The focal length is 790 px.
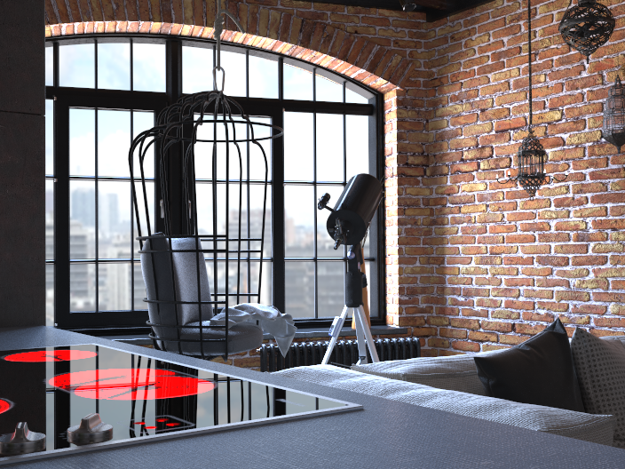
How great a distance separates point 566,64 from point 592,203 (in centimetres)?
81

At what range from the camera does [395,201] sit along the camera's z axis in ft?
17.4

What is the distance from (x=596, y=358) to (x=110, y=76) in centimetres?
4175

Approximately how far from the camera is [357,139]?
1695 inches

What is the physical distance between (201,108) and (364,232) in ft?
4.20

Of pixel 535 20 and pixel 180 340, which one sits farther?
pixel 535 20

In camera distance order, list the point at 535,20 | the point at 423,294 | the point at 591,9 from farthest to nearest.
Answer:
the point at 423,294 → the point at 535,20 → the point at 591,9

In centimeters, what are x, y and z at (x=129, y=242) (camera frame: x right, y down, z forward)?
(-972, 45, 4166)

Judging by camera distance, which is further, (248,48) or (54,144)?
(248,48)

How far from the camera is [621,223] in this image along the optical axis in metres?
4.18

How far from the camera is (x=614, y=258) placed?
422cm

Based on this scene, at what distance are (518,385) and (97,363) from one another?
1537mm

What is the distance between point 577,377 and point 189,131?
10.6 feet

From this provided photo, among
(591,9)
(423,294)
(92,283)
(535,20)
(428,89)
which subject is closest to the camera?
(591,9)

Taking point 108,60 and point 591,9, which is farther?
point 108,60

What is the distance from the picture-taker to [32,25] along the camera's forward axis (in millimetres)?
1867

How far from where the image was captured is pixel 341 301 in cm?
4285

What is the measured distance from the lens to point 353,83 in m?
5.43

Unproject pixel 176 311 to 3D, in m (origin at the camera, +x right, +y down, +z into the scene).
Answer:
(-0.56, 0.31, 3.20)

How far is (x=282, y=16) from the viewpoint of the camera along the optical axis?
503cm

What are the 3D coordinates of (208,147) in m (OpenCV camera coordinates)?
(-5.65, -4.73, 42.65)

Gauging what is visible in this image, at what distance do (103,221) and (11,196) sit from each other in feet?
134

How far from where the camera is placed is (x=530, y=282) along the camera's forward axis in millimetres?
4657
